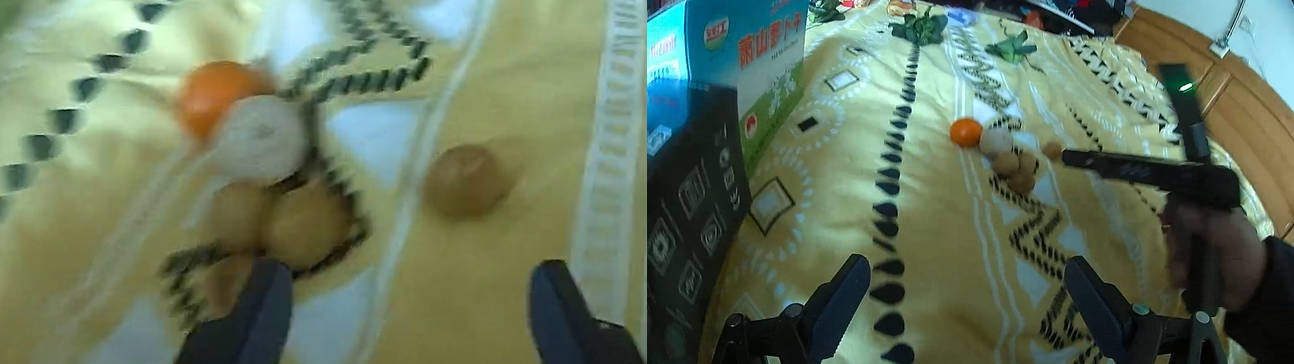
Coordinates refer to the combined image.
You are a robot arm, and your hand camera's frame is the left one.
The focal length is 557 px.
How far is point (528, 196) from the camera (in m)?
0.173
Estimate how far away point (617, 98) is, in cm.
19.5
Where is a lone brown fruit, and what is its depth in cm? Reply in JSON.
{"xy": [470, 181], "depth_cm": 16.8}
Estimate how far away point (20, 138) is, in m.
0.214
